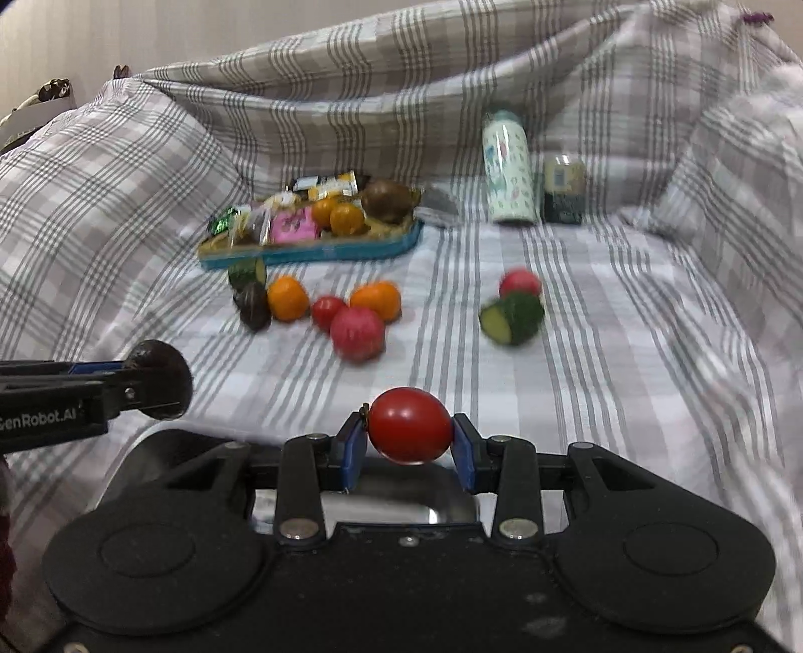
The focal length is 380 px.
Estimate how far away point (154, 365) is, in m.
0.155
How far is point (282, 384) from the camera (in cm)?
27.3
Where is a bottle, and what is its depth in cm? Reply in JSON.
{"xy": [506, 150], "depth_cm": 45.5}
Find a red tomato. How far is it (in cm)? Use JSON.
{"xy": [408, 422], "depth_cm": 13.0}
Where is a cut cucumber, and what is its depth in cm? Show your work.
Location: (511, 320)
Endpoints: (485, 334), (541, 304)
Size in the image = √((541 - 485)² + (334 - 304)²) = 64 px
Physical size ≈ 4.9 cm
Depth = focal length × physical size / size in the image = 380 × 4.9 / 64 = 29.1 cm
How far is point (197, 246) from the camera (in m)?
0.499
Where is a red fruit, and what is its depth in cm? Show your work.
Location: (358, 329)
Endpoints: (357, 307), (357, 362)
Size in the image = 362 - 307 = 55 px
Physical size ≈ 4.1 cm
Depth = focal length × physical size / size in the image = 380 × 4.1 / 55 = 28.3 cm
